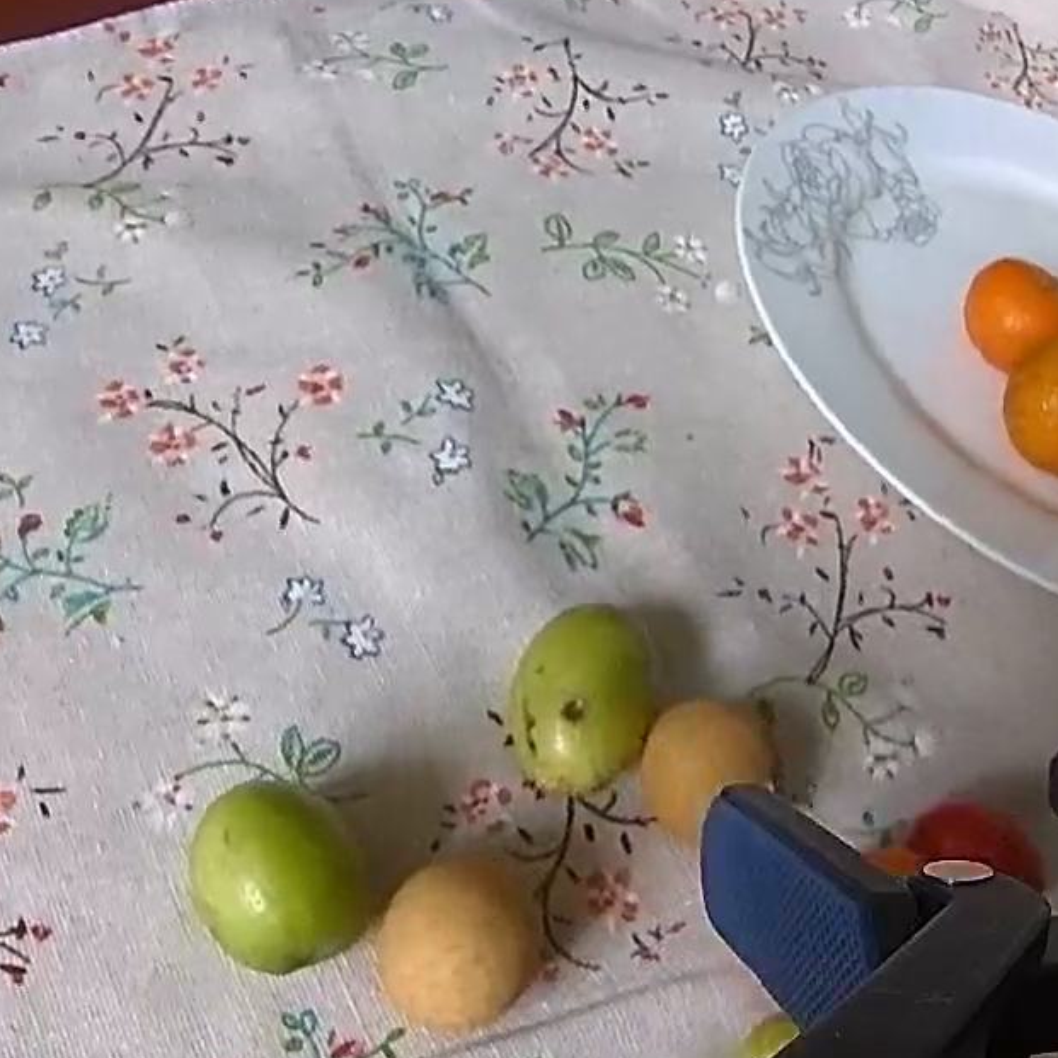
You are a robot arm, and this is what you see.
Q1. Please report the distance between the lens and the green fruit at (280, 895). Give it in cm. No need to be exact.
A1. About 20 cm.

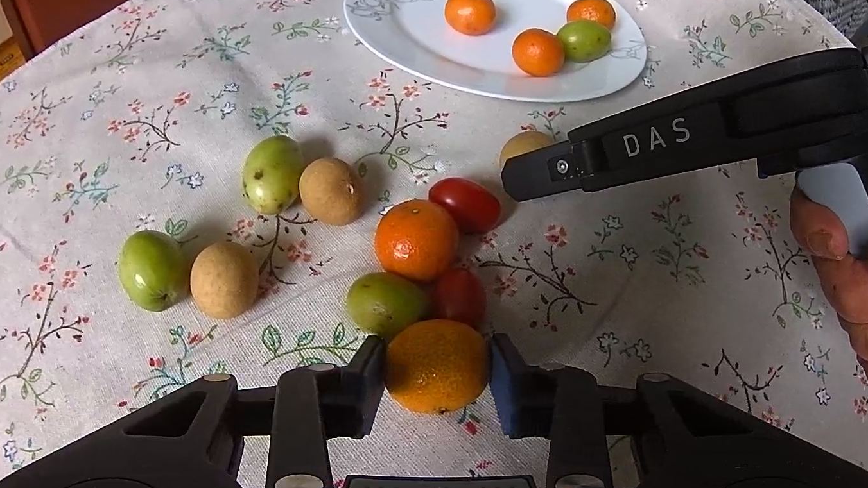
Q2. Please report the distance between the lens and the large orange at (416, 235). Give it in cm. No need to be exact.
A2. About 18 cm.

